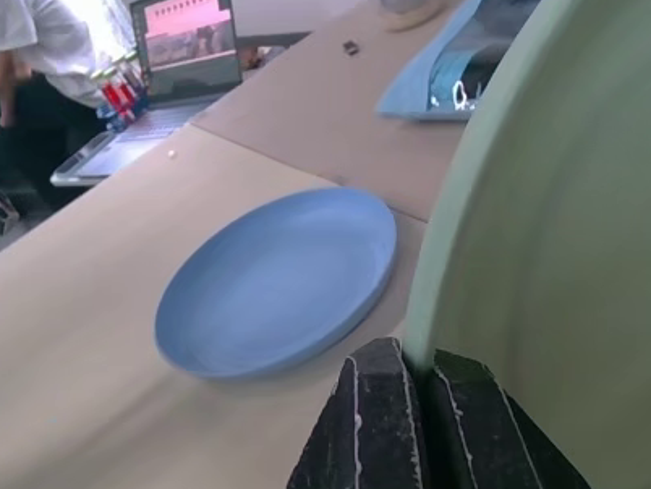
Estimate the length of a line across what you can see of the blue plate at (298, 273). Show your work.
Physical span ≈ 18.3 cm
Opposite edges: (162, 355), (392, 217)
Span in the image = √((392 - 162)² + (355 - 217)²) = 268 px
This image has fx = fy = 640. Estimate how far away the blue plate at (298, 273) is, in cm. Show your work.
Depth = focal length · physical span / span in the image = 640 · 18.3 / 268 = 43.7 cm
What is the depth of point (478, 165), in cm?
7.7
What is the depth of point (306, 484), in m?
0.07
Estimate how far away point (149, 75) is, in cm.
142.8
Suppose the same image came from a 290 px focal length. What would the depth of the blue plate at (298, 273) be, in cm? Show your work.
Depth = focal length · physical span / span in the image = 290 · 18.3 / 268 = 19.8 cm
